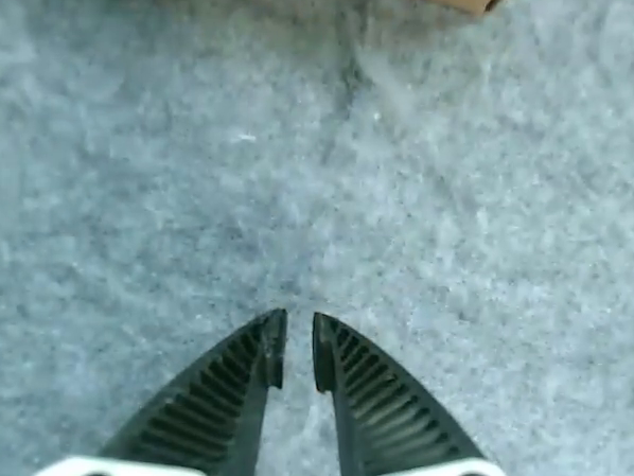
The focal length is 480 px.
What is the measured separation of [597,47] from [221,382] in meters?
0.15

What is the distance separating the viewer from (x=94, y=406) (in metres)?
0.12

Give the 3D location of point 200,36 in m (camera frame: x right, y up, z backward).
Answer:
(-0.032, 0.055, -0.133)

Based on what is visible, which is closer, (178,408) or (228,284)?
(178,408)

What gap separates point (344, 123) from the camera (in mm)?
135

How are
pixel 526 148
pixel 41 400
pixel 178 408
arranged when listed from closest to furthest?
pixel 178 408 → pixel 41 400 → pixel 526 148

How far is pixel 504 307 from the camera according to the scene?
0.14 m

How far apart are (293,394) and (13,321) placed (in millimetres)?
72

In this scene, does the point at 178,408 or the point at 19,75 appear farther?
the point at 19,75

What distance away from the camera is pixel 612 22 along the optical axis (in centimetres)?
14.7

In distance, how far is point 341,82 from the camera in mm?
136

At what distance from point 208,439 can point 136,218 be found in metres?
0.06

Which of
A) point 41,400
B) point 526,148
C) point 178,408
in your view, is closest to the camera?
point 178,408

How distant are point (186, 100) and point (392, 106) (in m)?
0.06

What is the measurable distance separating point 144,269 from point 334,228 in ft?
0.17

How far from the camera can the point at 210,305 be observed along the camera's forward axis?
12.7 cm

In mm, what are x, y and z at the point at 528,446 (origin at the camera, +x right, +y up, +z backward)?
(60, -59, -134)

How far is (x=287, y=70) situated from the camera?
135 millimetres

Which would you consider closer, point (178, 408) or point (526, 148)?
point (178, 408)

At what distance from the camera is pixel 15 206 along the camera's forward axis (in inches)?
4.87

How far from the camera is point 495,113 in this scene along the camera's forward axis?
0.461 ft

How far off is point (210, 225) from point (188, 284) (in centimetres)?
1.7

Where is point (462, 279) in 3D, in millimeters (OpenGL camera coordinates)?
(42, -12, -136)
